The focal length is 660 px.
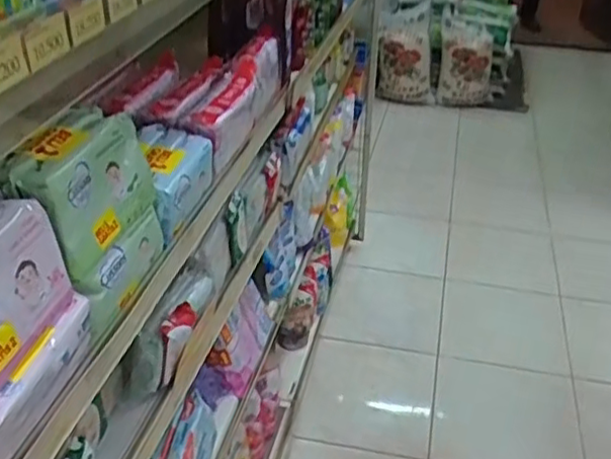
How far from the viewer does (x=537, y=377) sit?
196.2cm

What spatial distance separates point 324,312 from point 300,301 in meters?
0.179

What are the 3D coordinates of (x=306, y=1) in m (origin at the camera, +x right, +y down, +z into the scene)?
(0.001, -0.448, 1.309)

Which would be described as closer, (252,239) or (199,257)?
(199,257)

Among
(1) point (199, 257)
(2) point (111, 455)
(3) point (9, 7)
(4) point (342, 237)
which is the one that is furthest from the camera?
(4) point (342, 237)

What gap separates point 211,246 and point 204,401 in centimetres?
32.1

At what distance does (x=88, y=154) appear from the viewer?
1.973 ft

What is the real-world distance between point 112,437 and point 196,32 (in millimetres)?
692

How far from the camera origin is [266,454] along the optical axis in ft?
4.999

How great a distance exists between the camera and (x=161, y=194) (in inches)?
28.67

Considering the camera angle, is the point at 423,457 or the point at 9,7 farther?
the point at 423,457

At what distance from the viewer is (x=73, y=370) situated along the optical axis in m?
0.575

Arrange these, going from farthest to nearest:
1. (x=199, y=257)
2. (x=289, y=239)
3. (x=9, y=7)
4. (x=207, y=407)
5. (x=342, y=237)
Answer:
(x=342, y=237) > (x=289, y=239) > (x=207, y=407) > (x=199, y=257) > (x=9, y=7)

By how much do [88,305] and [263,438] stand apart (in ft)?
3.361

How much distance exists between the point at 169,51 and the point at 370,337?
1260mm

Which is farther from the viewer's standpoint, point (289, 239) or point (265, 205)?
point (289, 239)

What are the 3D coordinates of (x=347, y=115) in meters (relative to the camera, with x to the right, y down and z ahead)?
(0.135, -0.365, 2.120)

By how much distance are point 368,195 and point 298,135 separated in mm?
1164

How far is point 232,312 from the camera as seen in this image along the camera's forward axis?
1.249 m

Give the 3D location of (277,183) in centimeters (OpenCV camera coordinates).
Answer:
(-5.5, -9.0, 131.2)

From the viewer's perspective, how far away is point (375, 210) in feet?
8.302

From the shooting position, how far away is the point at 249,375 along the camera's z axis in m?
1.284

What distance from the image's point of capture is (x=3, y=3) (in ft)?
1.425
